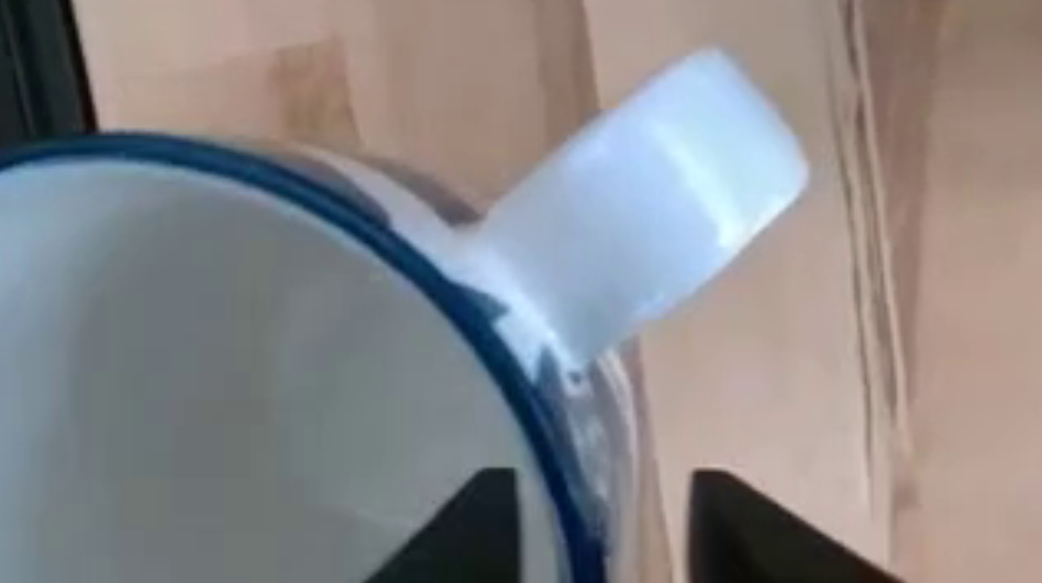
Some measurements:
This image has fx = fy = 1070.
The true length of the handle, not its pixel size, is 3 centimeters.
The handle appears at a camera distance of 9 centimeters.
